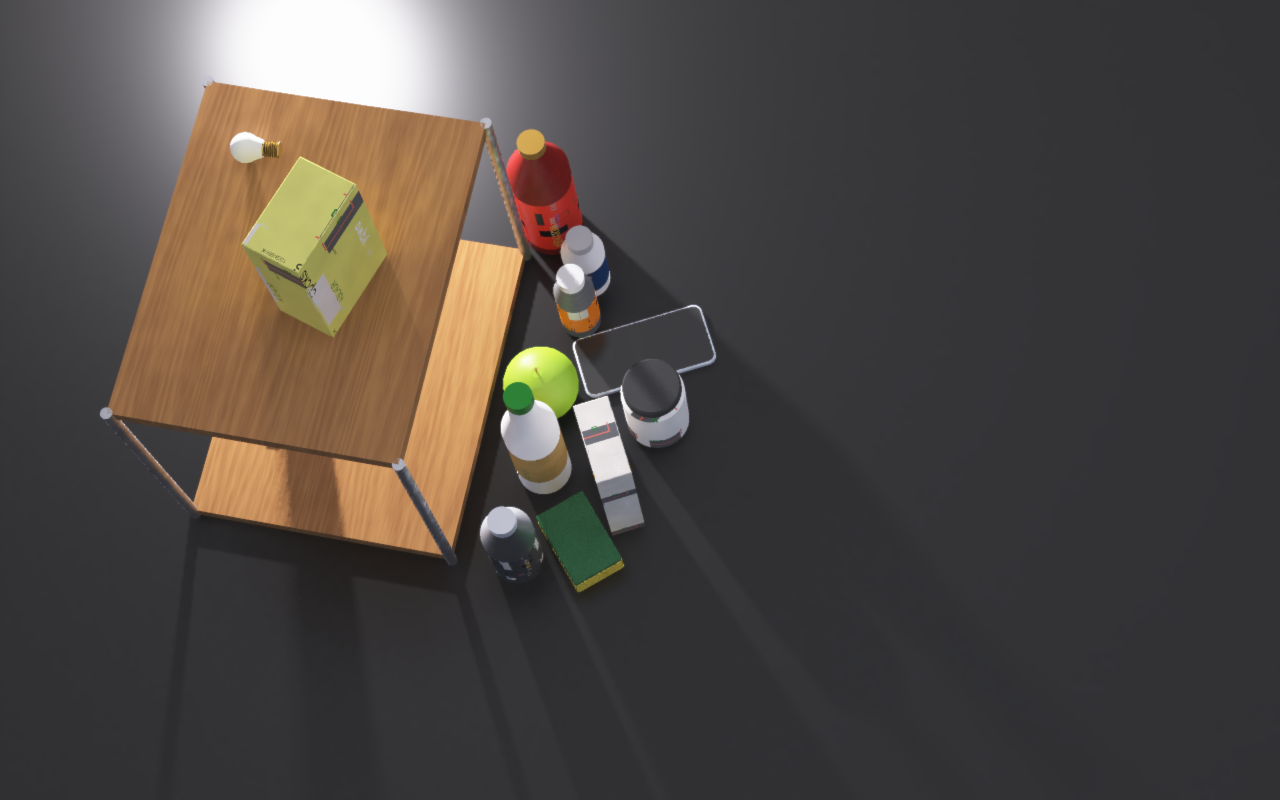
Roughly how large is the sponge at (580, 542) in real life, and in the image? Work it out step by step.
Actual size ≈ 9.5 cm
Opposite edges: (558, 504), (601, 578)
Apparent size = √((601 - 558)² + (578 - 504)²) = 86 px
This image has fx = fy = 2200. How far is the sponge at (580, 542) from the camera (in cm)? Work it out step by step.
Distance from the camera = focal length × actual size / apparent size = 2200 × 9.5 / 86 = 243.0 cm
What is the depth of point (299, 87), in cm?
263.8
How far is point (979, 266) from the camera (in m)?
2.489
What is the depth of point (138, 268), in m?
2.571
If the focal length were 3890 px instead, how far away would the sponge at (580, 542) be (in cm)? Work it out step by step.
Distance from the camera = focal length × actual size / apparent size = 3890 × 9.5 / 86 = 429.7 cm
